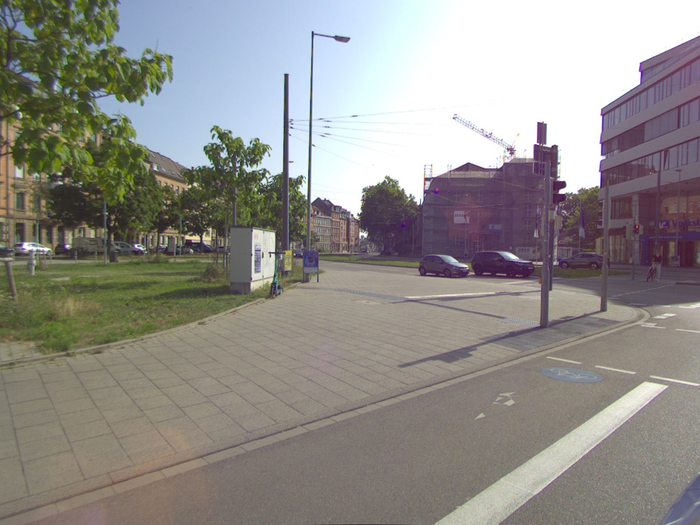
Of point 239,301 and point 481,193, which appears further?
point 481,193

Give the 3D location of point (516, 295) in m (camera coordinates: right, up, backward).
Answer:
(5.70, -1.09, -14.69)

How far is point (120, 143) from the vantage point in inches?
268

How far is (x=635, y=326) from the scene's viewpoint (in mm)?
9365

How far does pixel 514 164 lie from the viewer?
230 feet

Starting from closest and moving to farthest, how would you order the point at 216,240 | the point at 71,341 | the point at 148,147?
the point at 71,341 < the point at 148,147 < the point at 216,240

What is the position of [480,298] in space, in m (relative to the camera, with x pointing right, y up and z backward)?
(4.02, -1.07, -13.28)

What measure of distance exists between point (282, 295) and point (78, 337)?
658 cm

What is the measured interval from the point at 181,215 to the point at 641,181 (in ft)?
181

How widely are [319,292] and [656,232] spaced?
49487mm

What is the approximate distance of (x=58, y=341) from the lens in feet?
18.8

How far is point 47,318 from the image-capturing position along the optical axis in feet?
24.2

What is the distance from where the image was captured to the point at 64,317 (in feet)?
24.3

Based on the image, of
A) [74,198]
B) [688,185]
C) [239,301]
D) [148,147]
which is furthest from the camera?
[688,185]

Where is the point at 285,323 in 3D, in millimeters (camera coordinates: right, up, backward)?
(-1191, -1080, -8106)

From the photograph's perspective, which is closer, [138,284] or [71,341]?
[71,341]

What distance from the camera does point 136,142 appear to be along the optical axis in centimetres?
707

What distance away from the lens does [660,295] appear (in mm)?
16209

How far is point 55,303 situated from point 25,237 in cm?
5788

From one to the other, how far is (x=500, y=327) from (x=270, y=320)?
14.8 feet

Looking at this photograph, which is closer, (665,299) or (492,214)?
(665,299)

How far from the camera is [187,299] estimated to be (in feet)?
35.1

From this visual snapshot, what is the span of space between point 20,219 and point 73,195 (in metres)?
17.8
